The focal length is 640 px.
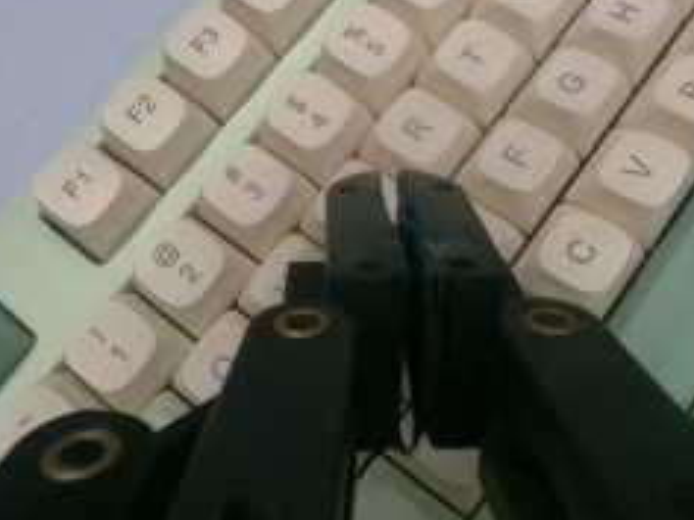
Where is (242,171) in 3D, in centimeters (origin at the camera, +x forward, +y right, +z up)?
(12.0, -2.0, 1.6)

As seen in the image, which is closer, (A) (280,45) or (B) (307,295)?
(B) (307,295)

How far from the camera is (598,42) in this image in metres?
0.122

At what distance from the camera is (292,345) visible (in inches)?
2.90

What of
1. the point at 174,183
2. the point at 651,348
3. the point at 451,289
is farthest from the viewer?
the point at 174,183

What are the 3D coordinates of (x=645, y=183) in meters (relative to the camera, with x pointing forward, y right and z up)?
(0.110, 0.052, 0.013)

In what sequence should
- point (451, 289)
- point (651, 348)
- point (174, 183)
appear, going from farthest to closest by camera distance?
point (174, 183) → point (651, 348) → point (451, 289)

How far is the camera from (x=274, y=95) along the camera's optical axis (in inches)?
5.21

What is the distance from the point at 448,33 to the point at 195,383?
0.084 metres

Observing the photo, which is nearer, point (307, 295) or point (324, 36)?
point (307, 295)

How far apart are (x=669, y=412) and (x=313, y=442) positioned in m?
0.035

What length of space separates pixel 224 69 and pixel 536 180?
6.5cm

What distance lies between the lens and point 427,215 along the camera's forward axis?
0.094 meters

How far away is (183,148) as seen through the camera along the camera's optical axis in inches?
5.04

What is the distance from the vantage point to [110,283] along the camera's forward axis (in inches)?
4.92

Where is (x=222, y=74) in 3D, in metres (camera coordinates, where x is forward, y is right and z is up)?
(0.128, -0.025, 0.037)

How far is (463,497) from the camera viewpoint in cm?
9.9

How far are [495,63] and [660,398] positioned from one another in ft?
0.259

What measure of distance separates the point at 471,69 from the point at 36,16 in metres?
0.146

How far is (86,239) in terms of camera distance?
0.405 feet

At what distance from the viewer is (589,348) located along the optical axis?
0.237 feet

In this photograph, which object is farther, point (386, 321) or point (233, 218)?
point (233, 218)
